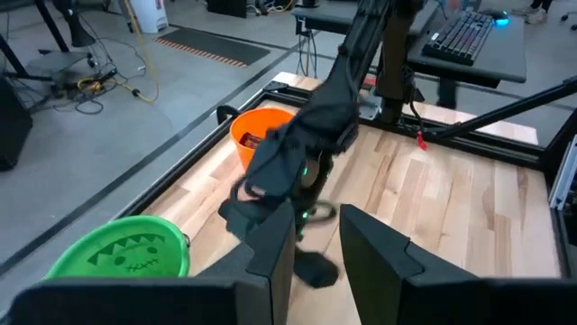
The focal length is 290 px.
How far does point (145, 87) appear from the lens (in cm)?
273.5

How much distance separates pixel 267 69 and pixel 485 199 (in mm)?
2654

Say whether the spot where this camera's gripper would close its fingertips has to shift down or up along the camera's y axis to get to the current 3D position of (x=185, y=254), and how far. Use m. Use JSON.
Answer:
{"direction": "down", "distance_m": 0.091}

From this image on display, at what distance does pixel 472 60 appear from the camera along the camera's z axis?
2.980 feet

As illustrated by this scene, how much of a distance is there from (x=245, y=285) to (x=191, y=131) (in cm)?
232.3

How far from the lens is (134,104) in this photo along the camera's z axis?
2.52 metres

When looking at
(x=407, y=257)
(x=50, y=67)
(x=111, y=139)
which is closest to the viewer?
(x=407, y=257)

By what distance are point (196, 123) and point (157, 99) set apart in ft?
1.85

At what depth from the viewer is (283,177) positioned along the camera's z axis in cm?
29.9

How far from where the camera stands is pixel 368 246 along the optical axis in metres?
0.08

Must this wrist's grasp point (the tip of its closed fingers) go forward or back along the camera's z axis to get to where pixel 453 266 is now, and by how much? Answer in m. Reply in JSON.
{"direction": "back", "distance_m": 0.047}

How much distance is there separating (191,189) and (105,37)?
4055 millimetres

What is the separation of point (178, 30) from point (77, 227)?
122.69 inches

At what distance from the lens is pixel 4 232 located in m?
1.56

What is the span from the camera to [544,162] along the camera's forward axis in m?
0.64

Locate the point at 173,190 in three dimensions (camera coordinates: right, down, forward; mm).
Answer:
(-252, 53, 625)

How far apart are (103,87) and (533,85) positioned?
12.999 ft

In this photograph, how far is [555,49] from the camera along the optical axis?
3123 mm

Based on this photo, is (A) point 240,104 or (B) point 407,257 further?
(A) point 240,104

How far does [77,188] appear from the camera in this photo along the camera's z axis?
5.889 ft

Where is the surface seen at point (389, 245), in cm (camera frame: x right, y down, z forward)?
(2.4, 2.0, 7.3)

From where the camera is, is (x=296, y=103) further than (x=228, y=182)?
Yes

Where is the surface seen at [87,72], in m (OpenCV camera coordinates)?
(-2.036, -0.922, 2.881)

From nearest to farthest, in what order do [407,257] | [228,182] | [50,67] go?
1. [407,257]
2. [228,182]
3. [50,67]

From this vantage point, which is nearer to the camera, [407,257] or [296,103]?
[407,257]

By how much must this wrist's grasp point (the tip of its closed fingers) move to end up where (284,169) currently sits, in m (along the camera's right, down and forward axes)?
(-0.017, -0.015, 0.191)

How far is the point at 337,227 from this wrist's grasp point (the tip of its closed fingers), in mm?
458
